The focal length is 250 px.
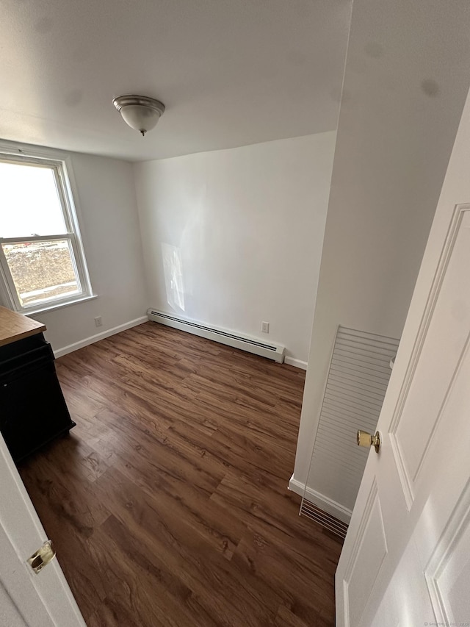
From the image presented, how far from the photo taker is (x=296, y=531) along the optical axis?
1.32 m

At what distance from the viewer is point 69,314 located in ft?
9.52

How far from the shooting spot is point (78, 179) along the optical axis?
2.71m

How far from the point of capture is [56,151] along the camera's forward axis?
2484 millimetres

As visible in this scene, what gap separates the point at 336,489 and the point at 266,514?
0.41 m

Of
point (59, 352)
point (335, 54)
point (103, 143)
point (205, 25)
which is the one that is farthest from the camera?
point (59, 352)

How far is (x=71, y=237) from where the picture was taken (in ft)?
9.25

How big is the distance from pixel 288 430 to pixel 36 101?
264cm

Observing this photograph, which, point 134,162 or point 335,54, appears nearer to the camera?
point 335,54

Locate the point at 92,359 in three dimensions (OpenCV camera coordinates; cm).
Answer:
(-162, 52, 283)

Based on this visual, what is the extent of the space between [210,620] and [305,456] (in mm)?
775

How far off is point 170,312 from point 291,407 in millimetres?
2206

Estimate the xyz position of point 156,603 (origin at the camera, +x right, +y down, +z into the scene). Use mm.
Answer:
(-337, 1236, 1064)

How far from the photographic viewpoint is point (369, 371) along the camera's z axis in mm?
1073

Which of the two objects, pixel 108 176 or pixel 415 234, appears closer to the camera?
pixel 415 234

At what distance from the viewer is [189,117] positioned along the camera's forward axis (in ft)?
5.29

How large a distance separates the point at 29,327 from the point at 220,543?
162 centimetres

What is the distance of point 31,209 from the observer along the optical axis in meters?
2.51

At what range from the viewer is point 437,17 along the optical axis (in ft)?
2.14

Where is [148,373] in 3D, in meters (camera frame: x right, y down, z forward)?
(-0.89, 0.62, 2.58)

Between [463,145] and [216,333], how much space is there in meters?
2.82

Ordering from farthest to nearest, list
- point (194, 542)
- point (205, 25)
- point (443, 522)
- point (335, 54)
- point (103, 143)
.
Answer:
point (103, 143) → point (194, 542) → point (335, 54) → point (205, 25) → point (443, 522)

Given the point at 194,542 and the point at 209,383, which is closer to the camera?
the point at 194,542
